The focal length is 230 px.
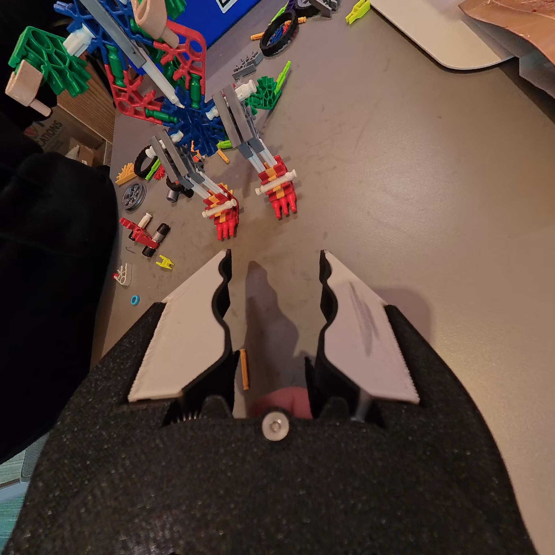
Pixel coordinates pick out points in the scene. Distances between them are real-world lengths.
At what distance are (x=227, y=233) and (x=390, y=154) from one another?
133 millimetres

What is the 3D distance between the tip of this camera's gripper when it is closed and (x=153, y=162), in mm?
240

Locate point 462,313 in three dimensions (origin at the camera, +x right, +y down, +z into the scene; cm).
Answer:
(9.1, 1.8, 11.5)

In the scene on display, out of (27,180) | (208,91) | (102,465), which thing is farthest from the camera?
(208,91)

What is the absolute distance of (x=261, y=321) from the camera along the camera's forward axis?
165 millimetres

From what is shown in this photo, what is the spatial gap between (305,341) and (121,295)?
21.3 centimetres

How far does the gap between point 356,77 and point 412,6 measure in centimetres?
5.9

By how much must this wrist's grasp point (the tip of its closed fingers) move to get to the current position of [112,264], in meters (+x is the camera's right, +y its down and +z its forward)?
(-0.196, 0.000, 0.123)

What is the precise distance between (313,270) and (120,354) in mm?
116

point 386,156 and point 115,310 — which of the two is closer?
point 386,156

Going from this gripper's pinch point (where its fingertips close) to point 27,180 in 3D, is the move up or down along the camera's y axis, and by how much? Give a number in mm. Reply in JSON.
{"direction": "up", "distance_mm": 79}

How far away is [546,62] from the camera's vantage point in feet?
0.401

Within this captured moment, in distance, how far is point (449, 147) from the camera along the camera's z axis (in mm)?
139

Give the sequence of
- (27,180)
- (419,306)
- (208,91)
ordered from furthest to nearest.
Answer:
(208,91), (27,180), (419,306)

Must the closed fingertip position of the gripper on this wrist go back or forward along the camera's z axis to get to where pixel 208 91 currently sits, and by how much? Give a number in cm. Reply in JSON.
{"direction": "forward", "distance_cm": 13.2}

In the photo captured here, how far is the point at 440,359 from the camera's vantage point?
7.1cm

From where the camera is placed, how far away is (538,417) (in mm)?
94

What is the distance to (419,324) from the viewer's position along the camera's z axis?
122 mm

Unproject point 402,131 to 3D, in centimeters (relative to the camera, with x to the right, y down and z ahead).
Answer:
(8.4, -9.7, 15.6)

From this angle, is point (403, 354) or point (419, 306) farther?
point (419, 306)

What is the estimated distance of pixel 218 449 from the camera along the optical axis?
0.156 ft

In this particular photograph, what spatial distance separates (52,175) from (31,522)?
326mm

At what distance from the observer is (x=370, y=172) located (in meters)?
0.158

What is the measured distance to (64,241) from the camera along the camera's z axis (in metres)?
0.238

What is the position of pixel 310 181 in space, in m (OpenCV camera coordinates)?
(0.025, -0.074, 0.179)

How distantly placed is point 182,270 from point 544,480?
0.245 m

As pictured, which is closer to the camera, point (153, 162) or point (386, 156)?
point (386, 156)
